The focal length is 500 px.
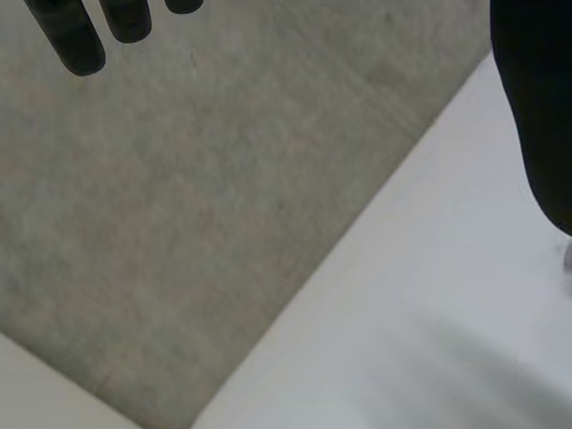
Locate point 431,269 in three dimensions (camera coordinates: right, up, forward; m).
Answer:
(0.136, -0.051, 0.468)

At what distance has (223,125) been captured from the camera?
66.8cm

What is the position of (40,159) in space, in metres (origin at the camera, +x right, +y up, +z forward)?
(-0.316, 0.071, 0.626)

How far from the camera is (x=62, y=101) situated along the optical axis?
62.1 centimetres

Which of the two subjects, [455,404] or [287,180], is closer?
[455,404]

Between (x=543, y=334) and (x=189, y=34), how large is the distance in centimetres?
53.8

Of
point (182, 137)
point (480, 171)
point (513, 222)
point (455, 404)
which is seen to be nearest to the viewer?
point (455, 404)

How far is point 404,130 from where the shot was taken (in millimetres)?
721

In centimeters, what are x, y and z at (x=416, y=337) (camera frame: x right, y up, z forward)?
(10.9, -10.3, 42.0)

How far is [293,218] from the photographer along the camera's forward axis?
2.312 ft

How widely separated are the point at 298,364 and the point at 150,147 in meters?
0.334

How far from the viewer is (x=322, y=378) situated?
0.504m

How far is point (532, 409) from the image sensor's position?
0.962 feet

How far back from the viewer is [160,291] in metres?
0.680

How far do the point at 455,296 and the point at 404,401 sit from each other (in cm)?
9.6

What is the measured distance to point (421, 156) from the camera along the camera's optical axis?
0.673m

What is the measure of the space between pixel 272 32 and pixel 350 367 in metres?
0.446

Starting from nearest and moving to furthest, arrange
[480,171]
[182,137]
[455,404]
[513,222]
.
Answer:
[455,404], [513,222], [480,171], [182,137]

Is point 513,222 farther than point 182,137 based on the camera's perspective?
No

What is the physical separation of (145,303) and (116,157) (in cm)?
20.2

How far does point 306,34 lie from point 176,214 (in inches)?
12.07

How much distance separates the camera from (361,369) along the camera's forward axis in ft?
1.495
